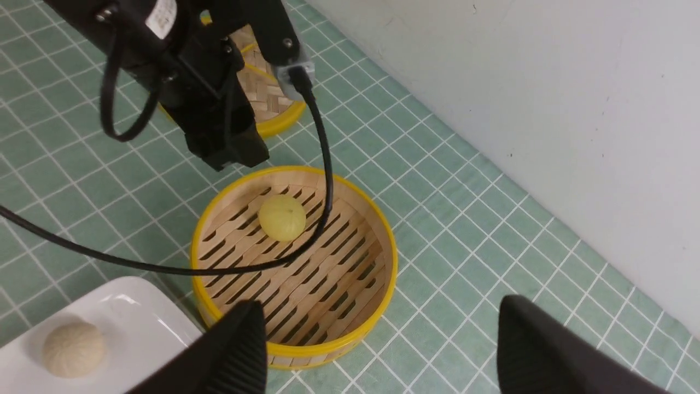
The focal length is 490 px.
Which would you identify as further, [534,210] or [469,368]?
[534,210]

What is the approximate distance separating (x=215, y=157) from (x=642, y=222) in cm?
54.6

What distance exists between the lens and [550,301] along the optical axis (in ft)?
2.155

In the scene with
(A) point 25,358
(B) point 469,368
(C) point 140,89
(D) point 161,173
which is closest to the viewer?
(A) point 25,358

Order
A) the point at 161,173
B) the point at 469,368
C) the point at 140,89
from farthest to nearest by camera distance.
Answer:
the point at 140,89 → the point at 161,173 → the point at 469,368

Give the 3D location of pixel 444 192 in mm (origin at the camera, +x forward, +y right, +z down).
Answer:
(712, 122, -19)

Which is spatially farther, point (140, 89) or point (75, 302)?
point (140, 89)

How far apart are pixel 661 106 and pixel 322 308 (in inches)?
17.07

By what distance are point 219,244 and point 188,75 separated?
265 millimetres

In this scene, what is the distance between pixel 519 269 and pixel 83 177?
564 mm

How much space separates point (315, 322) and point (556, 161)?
1.298ft

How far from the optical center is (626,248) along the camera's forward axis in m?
0.679

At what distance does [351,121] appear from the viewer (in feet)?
2.443

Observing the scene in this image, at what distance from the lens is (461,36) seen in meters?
0.682

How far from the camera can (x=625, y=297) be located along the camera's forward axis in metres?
0.686

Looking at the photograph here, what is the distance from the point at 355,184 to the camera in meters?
0.684

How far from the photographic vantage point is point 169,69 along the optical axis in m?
0.328

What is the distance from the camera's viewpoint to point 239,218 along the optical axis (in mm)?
588

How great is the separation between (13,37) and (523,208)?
29.79 inches

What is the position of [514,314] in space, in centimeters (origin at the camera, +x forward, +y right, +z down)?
(10.4, 3.2, 2.3)

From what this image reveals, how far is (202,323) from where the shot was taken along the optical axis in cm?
53.9

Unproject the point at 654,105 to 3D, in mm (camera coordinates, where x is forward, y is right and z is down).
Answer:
(549, 325, -111)

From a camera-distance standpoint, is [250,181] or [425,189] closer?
[250,181]
